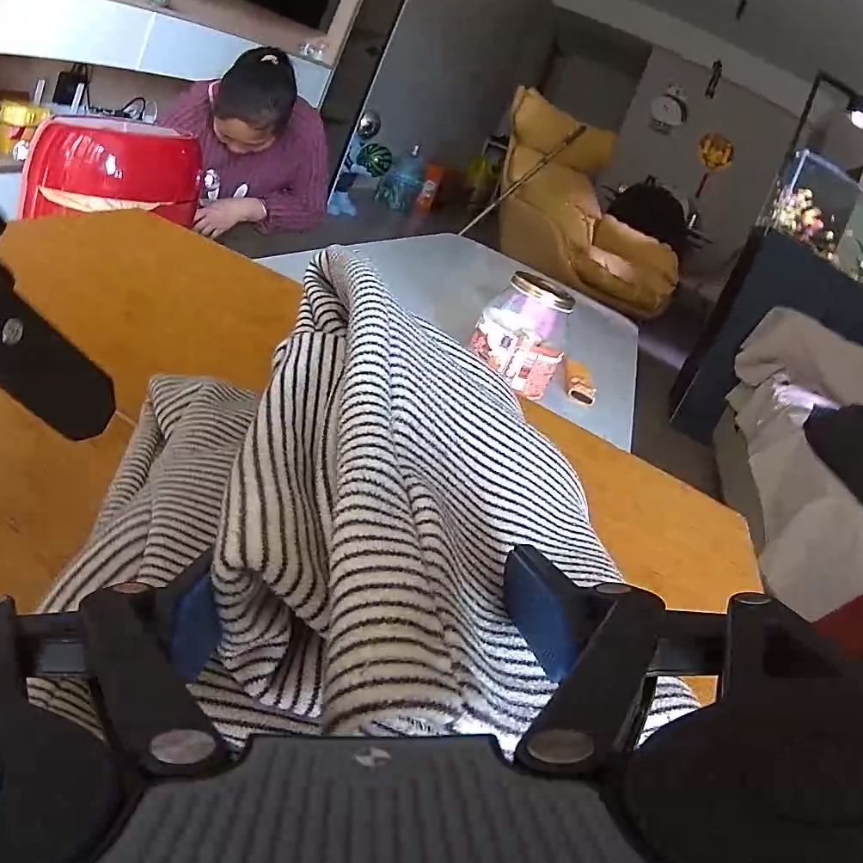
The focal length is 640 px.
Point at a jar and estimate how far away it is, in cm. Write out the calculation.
Pixel: (519, 333)
Edges: (483, 311), (562, 350)
Size in the image = √((562 - 483)² + (350 - 311)²) = 88 px
True size ≈ 11.3 cm
Depth = focal length × true size / size in the image = 640 × 11.3 / 88 = 82.2 cm
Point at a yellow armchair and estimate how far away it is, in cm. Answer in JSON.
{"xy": [553, 225], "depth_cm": 228.2}
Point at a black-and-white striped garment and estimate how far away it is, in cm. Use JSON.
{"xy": [381, 605], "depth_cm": 10.2}
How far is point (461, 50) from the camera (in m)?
3.943
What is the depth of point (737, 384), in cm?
218.5
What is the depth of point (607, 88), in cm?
538.7
